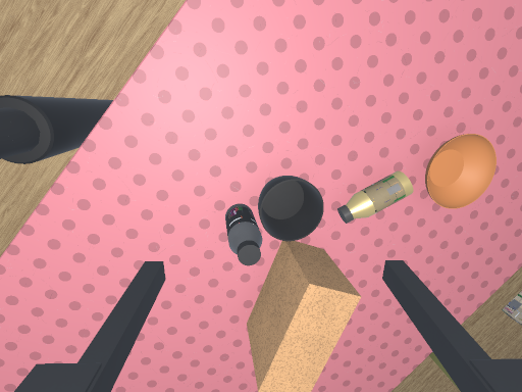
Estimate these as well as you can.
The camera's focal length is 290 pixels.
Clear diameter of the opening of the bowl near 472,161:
13.0 centimeters
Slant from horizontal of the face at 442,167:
0 deg
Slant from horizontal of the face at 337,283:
90 deg
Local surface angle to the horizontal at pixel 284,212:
1 deg
